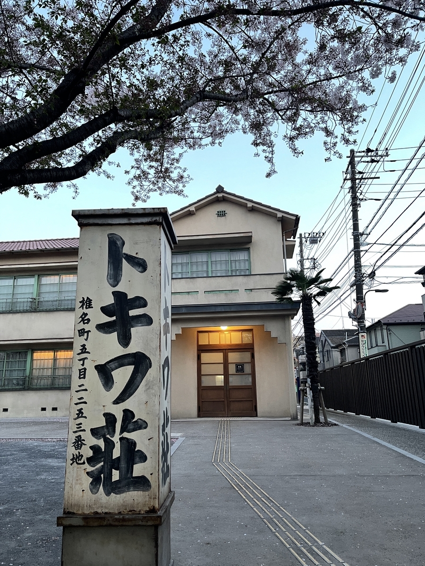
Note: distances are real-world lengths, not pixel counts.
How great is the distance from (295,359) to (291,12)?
4642cm

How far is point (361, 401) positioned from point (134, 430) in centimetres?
1386

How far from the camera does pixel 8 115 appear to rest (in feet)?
20.3

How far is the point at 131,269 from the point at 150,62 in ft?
15.0

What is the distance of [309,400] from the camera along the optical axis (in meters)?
12.5

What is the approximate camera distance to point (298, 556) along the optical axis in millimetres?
3457

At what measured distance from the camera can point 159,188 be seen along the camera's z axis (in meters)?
8.86

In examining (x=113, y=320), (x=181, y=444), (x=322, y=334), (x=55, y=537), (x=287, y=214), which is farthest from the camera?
(x=322, y=334)

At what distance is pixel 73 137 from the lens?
18.1 feet

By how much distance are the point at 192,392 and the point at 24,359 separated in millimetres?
8664

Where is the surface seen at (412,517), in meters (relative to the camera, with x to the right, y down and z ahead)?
(2.02, 2.36, 4.30)

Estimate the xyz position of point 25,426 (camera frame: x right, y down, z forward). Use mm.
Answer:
(-6611, 5077, 15055)

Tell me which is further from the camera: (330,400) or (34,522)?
(330,400)

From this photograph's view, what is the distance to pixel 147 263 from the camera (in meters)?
3.38

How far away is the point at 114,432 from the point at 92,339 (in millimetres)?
705

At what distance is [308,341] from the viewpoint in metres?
13.1

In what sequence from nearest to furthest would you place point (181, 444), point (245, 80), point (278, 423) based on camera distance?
point (245, 80) → point (181, 444) → point (278, 423)

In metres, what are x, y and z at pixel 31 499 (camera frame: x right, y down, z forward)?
(-2.22, 2.67, 5.24)

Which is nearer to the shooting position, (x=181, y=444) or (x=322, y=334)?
(x=181, y=444)

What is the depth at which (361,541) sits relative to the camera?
373 cm

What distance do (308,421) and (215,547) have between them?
11.3 metres

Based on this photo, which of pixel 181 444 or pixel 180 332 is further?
pixel 180 332

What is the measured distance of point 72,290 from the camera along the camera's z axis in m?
19.7
